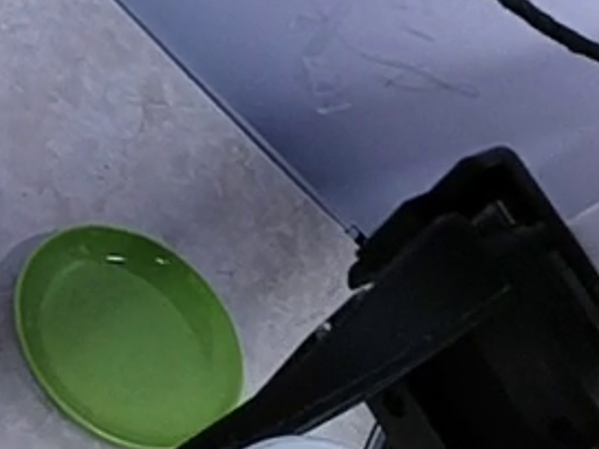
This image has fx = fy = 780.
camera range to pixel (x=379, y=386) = 145 mm
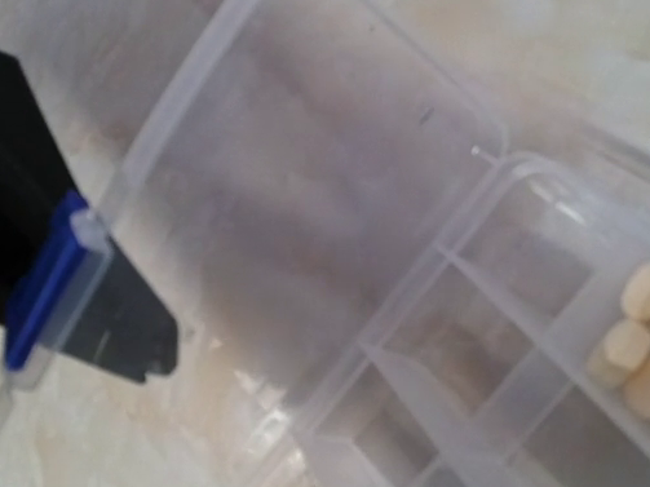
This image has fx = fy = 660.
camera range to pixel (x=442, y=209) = 151 mm
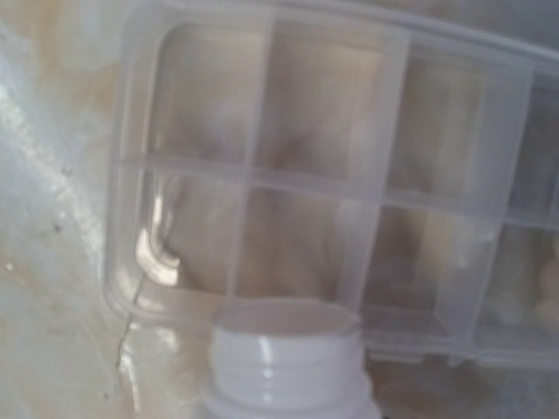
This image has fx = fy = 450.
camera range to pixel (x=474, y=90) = 97 mm
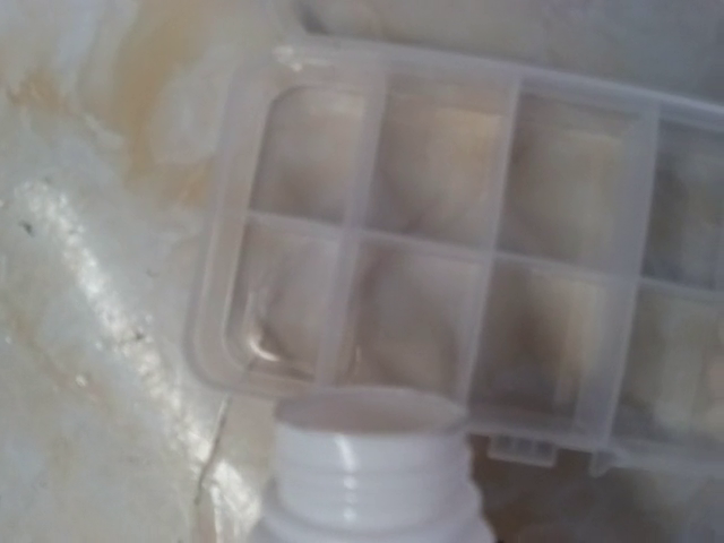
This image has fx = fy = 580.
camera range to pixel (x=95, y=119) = 126 mm
